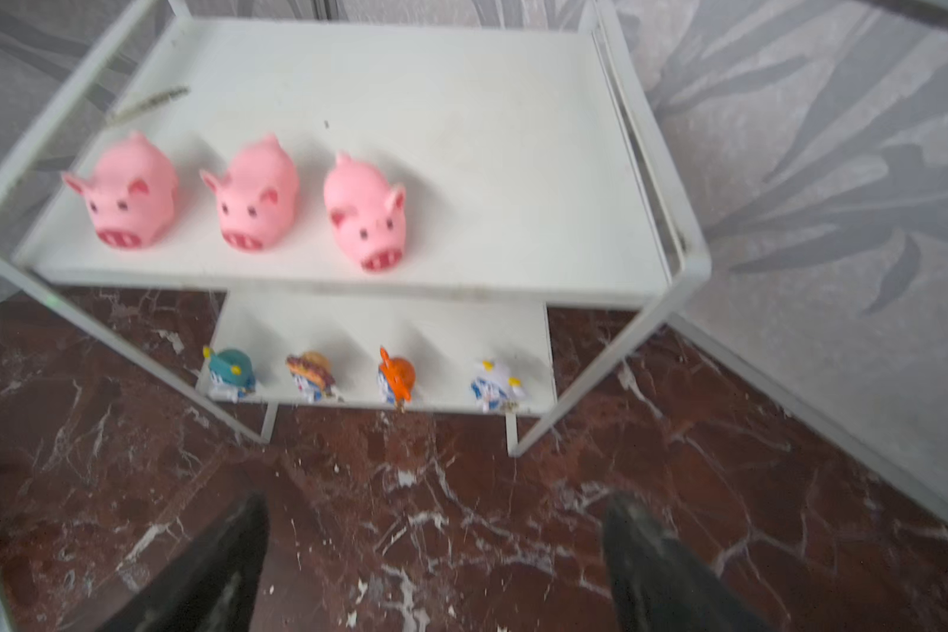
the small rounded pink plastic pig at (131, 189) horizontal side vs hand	left
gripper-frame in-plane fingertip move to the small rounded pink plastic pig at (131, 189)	left: 12.1 cm and up: 4.4 cm
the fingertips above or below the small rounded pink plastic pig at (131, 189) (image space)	below
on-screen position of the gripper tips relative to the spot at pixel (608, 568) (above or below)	above
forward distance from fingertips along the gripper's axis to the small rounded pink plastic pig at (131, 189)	10.3 cm
